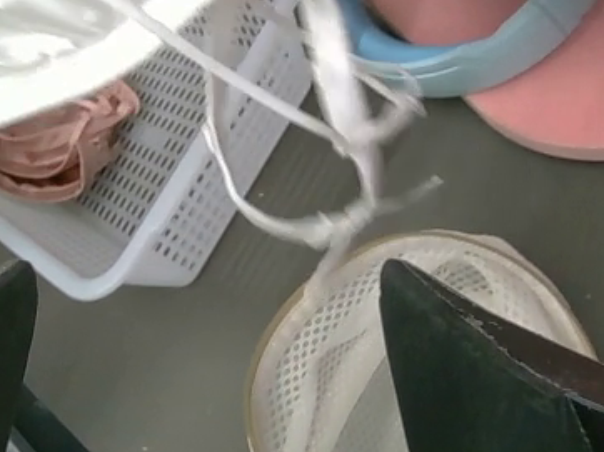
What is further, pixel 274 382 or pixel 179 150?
pixel 179 150

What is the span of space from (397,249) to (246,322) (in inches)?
6.61

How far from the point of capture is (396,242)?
31.9 centimetres

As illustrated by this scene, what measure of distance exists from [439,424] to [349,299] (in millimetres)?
208

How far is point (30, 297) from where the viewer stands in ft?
0.459

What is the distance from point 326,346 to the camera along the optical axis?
32.8 centimetres

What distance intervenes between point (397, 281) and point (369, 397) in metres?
0.259

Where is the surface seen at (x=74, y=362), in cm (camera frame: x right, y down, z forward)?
(-18.3, 11.0, 51.4)

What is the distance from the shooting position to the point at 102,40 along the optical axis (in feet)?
0.741

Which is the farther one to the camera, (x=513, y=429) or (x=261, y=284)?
(x=261, y=284)

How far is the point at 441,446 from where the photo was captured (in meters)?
0.116

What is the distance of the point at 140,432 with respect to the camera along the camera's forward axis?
45.8 centimetres

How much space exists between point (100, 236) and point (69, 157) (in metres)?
0.074

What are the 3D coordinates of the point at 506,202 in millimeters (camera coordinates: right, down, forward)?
(119, -14, 403)

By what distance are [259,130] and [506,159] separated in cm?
16.4

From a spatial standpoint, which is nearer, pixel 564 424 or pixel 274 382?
pixel 564 424

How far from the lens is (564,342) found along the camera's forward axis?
0.295 metres

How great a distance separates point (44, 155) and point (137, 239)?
22.5cm

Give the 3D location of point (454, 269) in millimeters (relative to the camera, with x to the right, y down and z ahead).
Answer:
(70, 20, 318)

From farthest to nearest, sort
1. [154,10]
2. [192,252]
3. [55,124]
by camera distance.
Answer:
[55,124], [192,252], [154,10]

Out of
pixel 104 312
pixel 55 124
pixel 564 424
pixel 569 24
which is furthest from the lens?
pixel 55 124

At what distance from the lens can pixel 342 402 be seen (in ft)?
1.197

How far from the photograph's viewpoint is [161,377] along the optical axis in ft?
1.541
